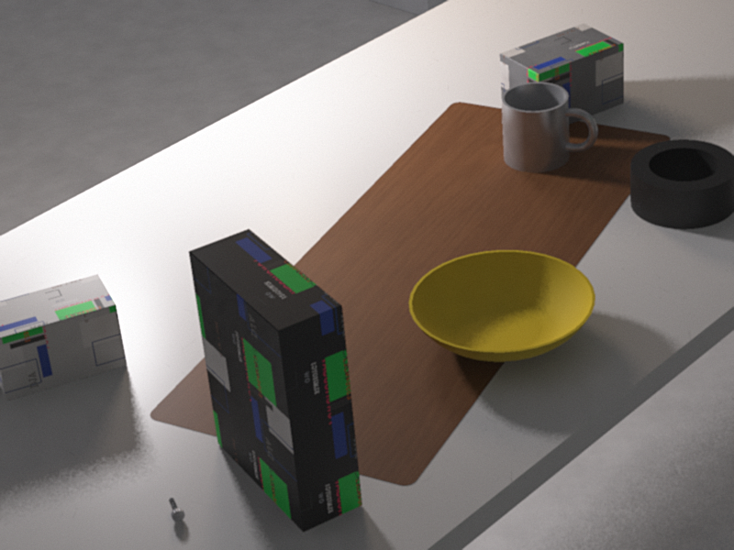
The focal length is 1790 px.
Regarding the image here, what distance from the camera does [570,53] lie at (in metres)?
2.130

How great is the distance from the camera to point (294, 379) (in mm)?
1474

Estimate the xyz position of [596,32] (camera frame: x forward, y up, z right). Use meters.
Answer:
(2.173, 0.294, 0.278)

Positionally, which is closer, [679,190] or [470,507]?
[470,507]

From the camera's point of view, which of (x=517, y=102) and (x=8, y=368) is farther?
(x=517, y=102)

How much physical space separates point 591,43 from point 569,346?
1.718 ft

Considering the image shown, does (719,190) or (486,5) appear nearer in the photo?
(719,190)

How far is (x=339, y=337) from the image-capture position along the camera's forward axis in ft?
4.859

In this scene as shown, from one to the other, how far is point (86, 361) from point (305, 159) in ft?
1.535

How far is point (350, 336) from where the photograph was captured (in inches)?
71.08

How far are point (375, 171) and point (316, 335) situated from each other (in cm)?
65.0

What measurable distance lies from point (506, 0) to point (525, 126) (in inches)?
19.34

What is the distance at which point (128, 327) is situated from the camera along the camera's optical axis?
185.2cm

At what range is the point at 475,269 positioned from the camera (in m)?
1.843

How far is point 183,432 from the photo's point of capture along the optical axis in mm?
1693

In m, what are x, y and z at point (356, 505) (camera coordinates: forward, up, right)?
(1.576, -0.203, -0.009)

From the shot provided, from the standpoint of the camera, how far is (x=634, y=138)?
2.110m
